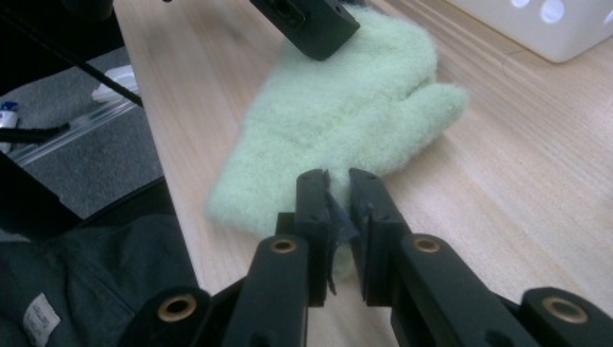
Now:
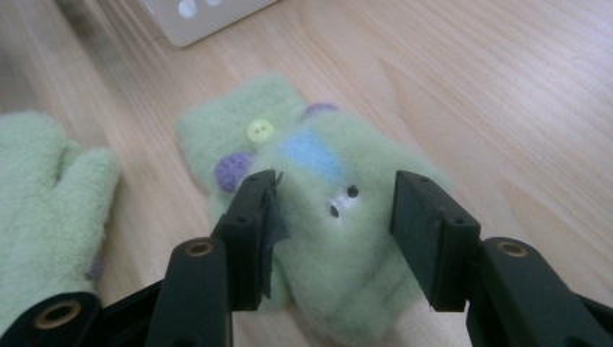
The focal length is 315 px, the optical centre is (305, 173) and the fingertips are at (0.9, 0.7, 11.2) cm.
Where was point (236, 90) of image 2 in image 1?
out of view
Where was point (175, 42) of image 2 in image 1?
[551, 56]
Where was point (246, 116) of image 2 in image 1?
out of view
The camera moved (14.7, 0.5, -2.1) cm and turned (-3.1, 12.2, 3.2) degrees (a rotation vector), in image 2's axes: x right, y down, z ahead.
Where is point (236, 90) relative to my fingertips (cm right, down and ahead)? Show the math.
Same point in image 1: out of view, so can't triangulate
Depth by eye ≈ 13.7 cm
Right of the camera = (x - centre x) × depth / focal length = (236 - 305) × 13.7 / 315 = -3.0 cm
Down from the camera = (y - centre y) × depth / focal length = (90 - 173) × 13.7 / 315 = -3.6 cm
Offset = (right, down, depth) - fingertips = (-3.0, -3.6, 13.7) - (0.9, 0.7, 11.2) = (-3.9, -4.3, 2.5) cm
Would closing now pinch that exact spot? no
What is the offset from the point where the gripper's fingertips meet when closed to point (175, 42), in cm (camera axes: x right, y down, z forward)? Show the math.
Same point in image 1: (551, 56)
Lens distortion: small
Without the rotation = (551, 56) rotated by (3.1, -12.2, -3.2) degrees = (455, 42)
Parallax in x = 455 - 175 = 280 px
Pixels from centre = 455 - 305 = 150 px
Depth = (focal length × move right - pixels from centre × move ahead) / parallax = (315 × 14.7 - 150 × (-2.1)) / 280 = (4630.5 - (-315)) / 280 = 4945.5 / 280 = 17.7 cm
Right of the camera = (x - centre x) × depth / focal length = (175 - 305) × 17.7 / 315 = -7.3 cm
Down from the camera = (y - centre y) × depth / focal length = (42 - 173) × 17.7 / 315 = -7.4 cm
Offset = (right, down, depth) - fingertips = (-7.3, -7.4, 17.7) - (0.9, 0.7, 11.2) = (-8.2, -8.1, 6.5) cm
Would closing now pinch that exact spot? no
